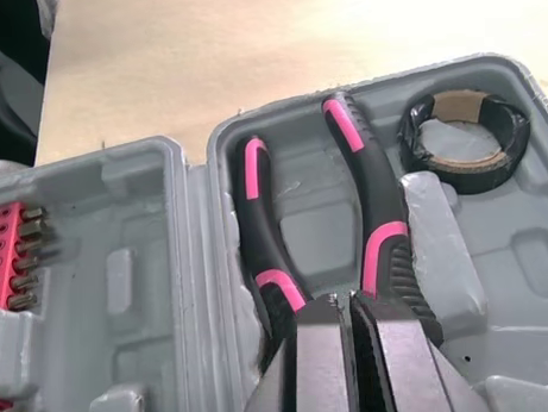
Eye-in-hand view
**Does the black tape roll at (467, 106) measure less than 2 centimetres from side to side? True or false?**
false

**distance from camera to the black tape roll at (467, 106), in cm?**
Depth: 17.9 centimetres.

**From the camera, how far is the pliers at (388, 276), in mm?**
I'd say 133 millimetres.

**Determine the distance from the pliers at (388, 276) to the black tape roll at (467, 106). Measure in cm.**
Just about 8.8 centimetres.

